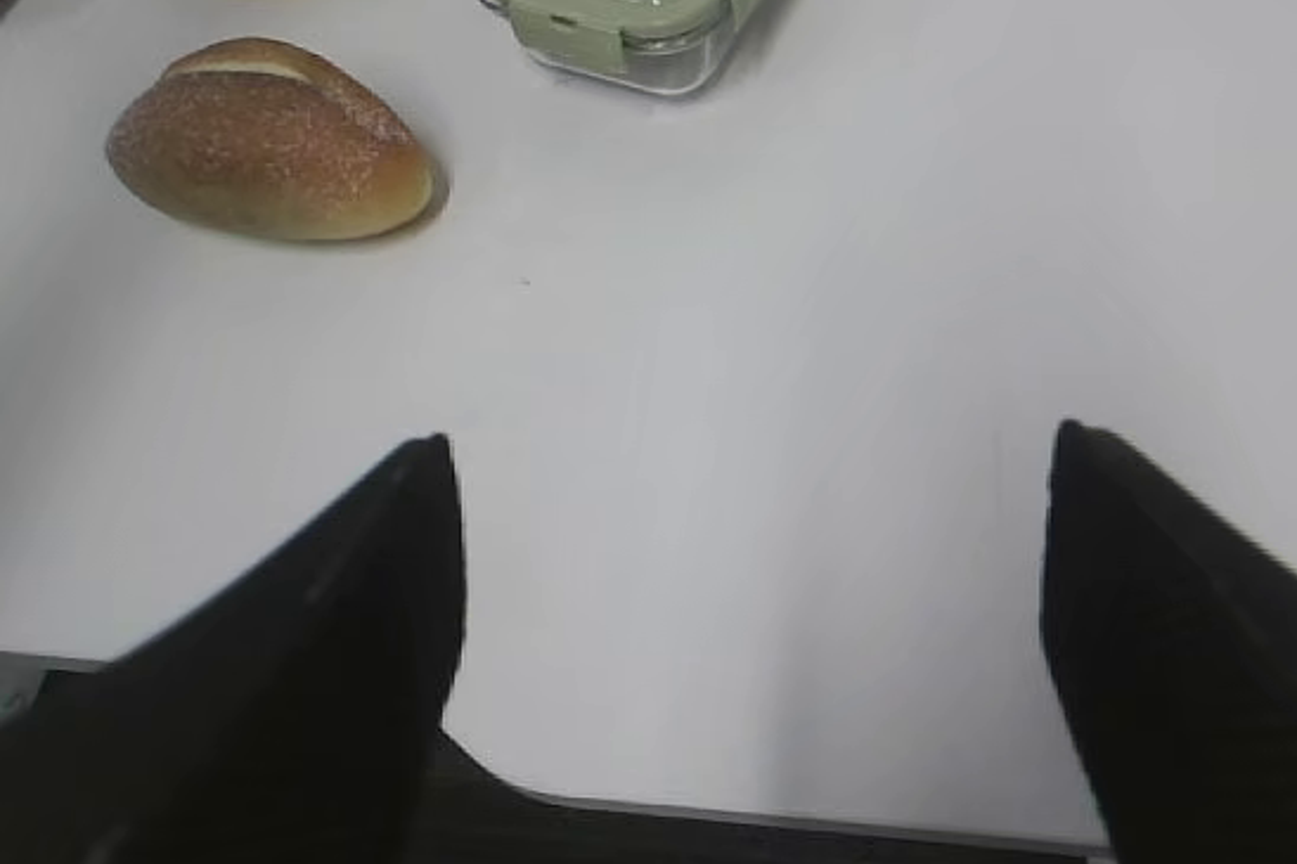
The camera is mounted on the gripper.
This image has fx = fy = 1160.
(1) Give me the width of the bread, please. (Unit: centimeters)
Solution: About 6.8cm
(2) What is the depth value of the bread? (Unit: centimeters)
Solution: About 38.6cm
